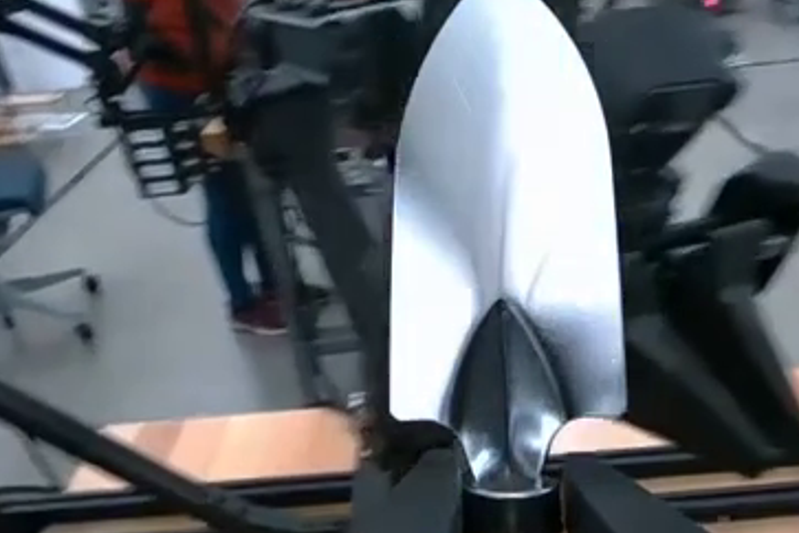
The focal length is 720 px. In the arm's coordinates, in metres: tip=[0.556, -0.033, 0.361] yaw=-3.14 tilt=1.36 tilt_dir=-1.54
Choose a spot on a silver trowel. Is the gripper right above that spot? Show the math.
Silver trowel: pixel (505, 234)
Spot straight below the gripper: (520, 488)
Error right in the picture ~ 0.000 m
Error up in the picture ~ 0.015 m
Picture right, in the arm's axes = (cos(yaw), sin(yaw)) = (cos(-3.14), sin(-3.14)) = (-1.000, -0.002)
Picture up, in the arm's axes = (-sin(yaw), cos(yaw)) = (0.002, -1.000)
Move = error right * picture right + error up * picture up = 0.000 * (-1.000, -0.002) + 0.015 * (0.002, -1.000) = (0.000, -0.015) m
Target = tip + move = (0.556, -0.033) + (0.000, -0.015) = (0.556, -0.048) m
Length of the move = sqrt(0.000**2 + (-0.015)**2) = 0.015 m
Lined up (within 0.02 m)? 0.015 < 0.02, so yes
